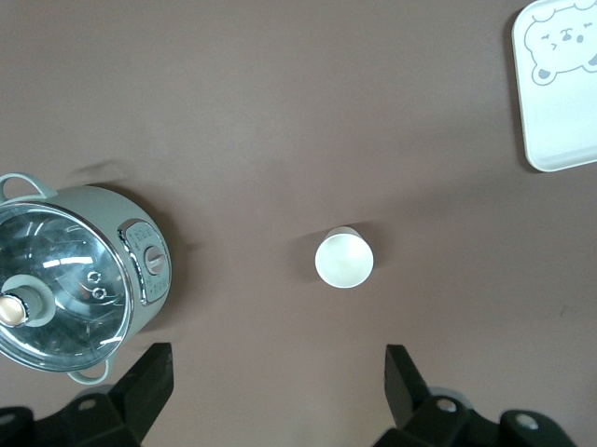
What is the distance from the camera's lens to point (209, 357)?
0.632 meters

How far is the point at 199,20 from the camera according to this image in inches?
19.81

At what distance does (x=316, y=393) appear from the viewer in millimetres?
630

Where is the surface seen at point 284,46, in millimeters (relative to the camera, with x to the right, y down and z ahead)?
(-24, -254, 502)

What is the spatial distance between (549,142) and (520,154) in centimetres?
4.0

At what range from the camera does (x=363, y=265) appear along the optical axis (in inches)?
18.92

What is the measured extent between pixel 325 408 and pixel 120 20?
0.697m

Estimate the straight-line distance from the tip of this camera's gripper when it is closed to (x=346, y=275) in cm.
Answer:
32.7

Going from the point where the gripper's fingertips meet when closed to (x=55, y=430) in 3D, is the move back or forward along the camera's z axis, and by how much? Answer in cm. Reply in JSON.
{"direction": "back", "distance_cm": 6.4}

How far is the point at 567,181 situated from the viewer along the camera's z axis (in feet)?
1.684

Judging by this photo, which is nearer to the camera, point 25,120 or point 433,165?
point 433,165

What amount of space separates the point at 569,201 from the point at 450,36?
29.2cm

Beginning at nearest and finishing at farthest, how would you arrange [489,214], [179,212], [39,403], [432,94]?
[432,94]
[489,214]
[179,212]
[39,403]

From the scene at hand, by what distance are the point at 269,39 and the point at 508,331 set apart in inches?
22.65

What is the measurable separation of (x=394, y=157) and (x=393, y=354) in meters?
0.426

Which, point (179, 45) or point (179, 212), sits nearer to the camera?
point (179, 45)

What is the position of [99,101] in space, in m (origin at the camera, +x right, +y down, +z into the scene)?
(-0.305, -0.191, 0.541)

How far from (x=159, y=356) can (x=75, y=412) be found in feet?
0.125

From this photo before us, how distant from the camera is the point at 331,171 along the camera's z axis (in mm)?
538

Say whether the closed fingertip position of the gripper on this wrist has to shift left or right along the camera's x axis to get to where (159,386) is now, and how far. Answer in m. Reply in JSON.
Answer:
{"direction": "left", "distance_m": 0.045}

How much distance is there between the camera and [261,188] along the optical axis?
55.3 centimetres

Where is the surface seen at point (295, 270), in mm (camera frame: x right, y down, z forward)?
(-10, 69, 580)

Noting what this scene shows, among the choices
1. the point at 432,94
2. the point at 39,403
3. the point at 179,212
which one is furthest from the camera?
the point at 39,403

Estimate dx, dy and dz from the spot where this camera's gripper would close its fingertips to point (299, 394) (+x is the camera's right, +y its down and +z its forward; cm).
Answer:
(0.8, 23.2, 46.9)

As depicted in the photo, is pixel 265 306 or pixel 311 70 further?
pixel 265 306

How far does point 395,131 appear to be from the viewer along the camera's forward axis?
517 millimetres

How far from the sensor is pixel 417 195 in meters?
0.536
